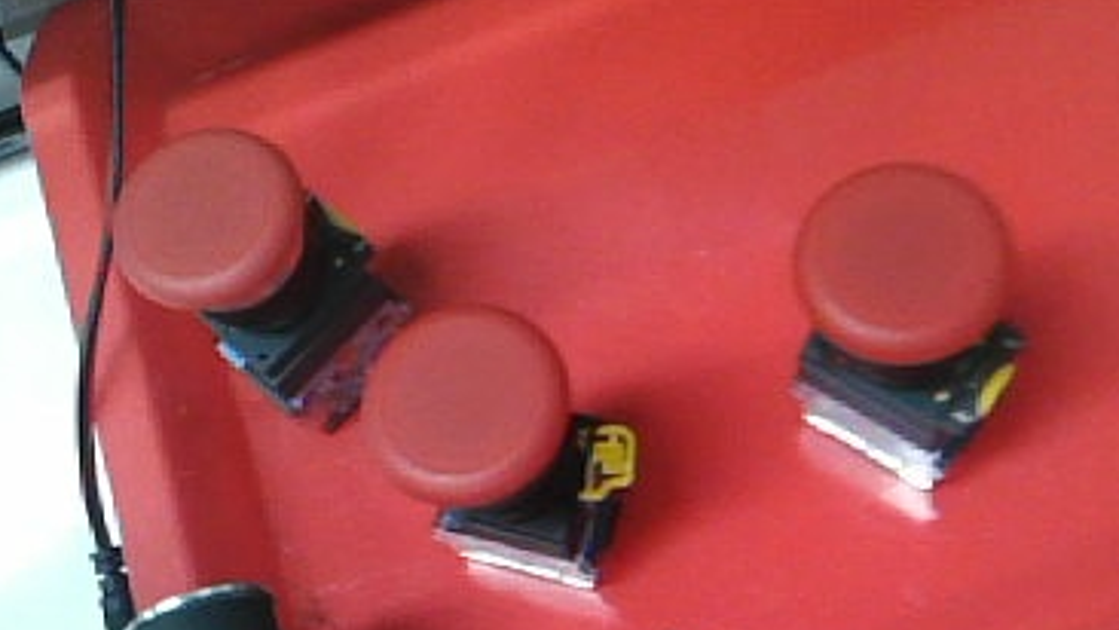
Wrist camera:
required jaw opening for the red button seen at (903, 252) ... 1.4 inches
